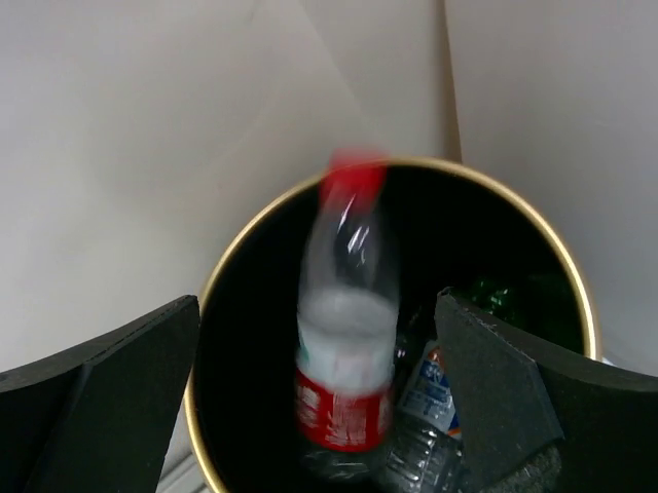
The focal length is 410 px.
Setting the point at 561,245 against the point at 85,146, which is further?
the point at 85,146

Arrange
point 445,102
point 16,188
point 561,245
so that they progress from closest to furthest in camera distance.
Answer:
1. point 561,245
2. point 16,188
3. point 445,102

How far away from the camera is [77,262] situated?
0.257 m

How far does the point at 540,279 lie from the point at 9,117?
10.77 inches

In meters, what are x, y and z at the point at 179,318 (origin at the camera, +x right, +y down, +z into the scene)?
(-0.048, 0.022, 0.129)

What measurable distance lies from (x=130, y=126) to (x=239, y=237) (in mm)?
89

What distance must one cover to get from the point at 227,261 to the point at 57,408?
0.187 m

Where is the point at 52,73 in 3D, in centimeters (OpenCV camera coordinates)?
(-13.2, -8.3, 19.0)

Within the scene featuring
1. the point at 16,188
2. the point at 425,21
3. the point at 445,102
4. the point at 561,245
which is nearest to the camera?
the point at 561,245

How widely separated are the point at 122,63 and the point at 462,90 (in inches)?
9.73

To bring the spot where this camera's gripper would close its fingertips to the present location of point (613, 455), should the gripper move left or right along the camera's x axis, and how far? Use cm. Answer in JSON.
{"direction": "right", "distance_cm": 4.6}

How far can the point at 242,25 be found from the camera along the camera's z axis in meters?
0.225

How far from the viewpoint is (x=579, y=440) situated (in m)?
0.063

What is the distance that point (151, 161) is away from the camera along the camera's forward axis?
9.64 inches

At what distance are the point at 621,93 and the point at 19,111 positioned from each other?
0.306 meters

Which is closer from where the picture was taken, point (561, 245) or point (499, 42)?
point (561, 245)

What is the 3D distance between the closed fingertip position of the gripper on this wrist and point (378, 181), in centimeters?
12.5

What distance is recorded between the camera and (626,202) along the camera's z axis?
0.261m

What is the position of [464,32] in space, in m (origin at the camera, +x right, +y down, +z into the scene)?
(0.094, -0.154, 0.285)

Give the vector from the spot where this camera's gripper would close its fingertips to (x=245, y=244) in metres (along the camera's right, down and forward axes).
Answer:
(-0.051, -0.022, 0.116)

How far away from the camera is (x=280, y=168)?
30.6 cm

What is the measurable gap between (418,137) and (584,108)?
6.04 inches

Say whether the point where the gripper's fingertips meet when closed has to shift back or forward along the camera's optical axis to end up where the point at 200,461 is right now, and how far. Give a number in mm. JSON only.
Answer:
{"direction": "forward", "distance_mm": 54}

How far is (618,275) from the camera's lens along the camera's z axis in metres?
0.317

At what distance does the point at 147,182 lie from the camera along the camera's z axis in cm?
25.1

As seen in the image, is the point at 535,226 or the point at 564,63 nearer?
the point at 535,226

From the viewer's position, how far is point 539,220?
19.4cm
